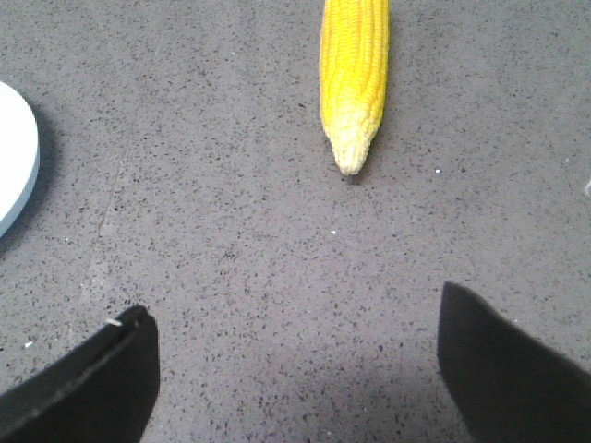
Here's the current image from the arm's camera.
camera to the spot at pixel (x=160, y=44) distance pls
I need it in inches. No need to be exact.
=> 15
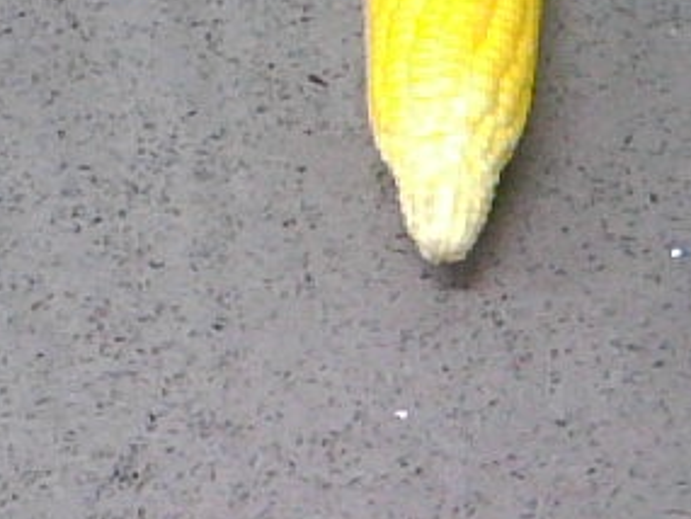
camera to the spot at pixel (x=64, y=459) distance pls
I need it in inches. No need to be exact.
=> 11
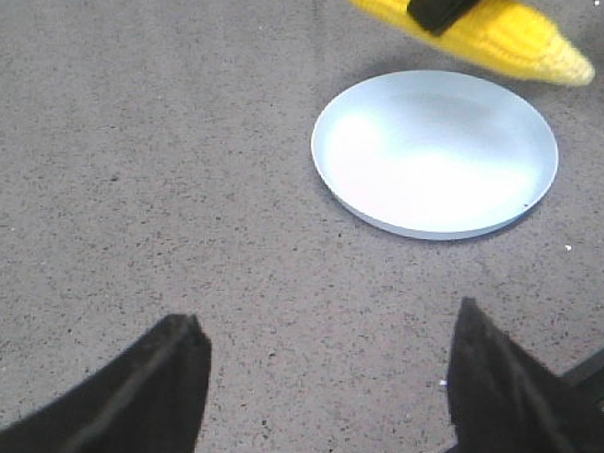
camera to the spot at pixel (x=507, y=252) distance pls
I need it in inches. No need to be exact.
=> 16
